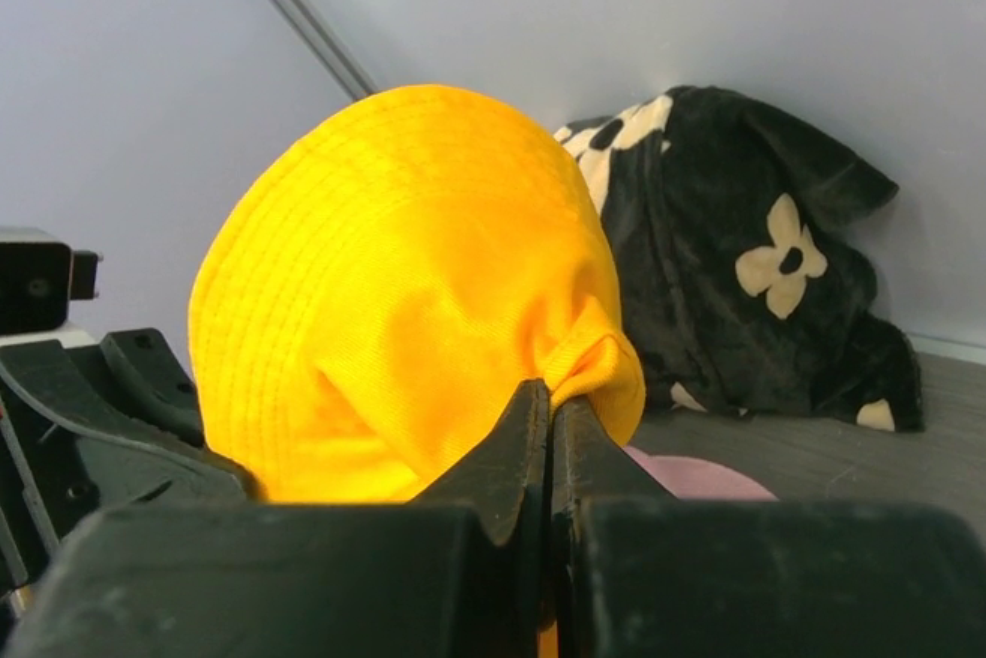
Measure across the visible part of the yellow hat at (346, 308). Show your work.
Real size ≈ 12.7 cm
Endpoints: (191, 349), (605, 241)
Size in pixels = √((605 - 191)² + (349 - 241)²) = 428 px
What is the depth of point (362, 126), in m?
0.187
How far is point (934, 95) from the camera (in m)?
0.443
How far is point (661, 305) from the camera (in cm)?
54.5
